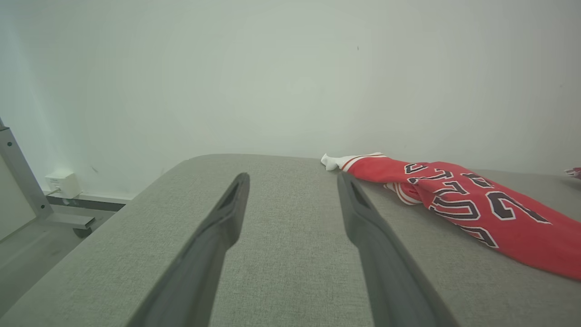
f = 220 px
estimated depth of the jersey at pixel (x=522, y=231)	24 cm.
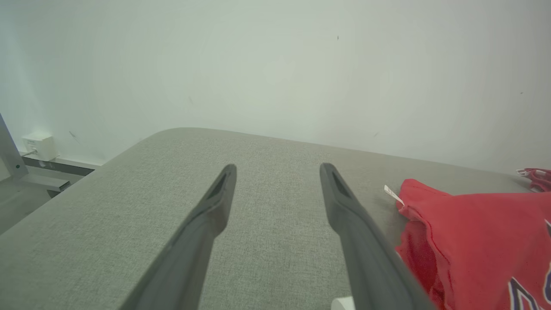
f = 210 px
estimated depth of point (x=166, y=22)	54 cm.
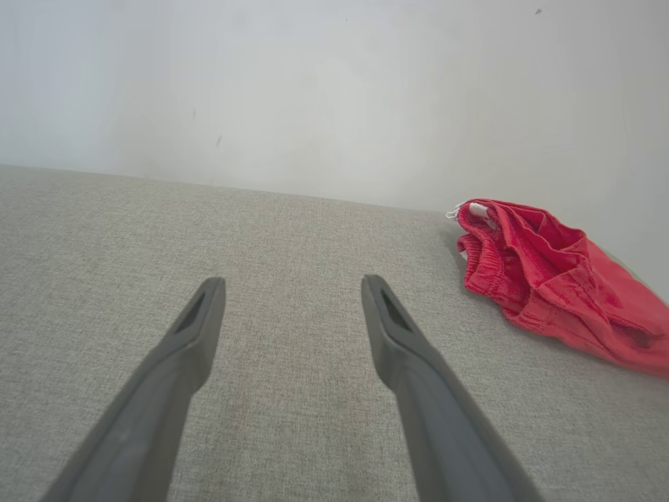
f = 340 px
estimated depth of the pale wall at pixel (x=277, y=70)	45 cm.
